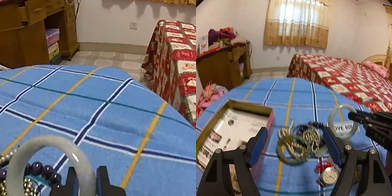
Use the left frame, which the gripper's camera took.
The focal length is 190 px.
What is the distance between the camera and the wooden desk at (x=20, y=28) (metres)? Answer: 1.086
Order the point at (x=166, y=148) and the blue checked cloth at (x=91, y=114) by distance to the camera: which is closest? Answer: point at (x=166, y=148)
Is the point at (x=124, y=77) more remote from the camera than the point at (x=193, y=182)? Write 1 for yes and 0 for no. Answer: 1
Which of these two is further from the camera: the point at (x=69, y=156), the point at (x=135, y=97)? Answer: point at (x=135, y=97)
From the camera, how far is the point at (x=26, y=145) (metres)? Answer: 0.128
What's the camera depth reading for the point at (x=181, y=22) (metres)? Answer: 1.097
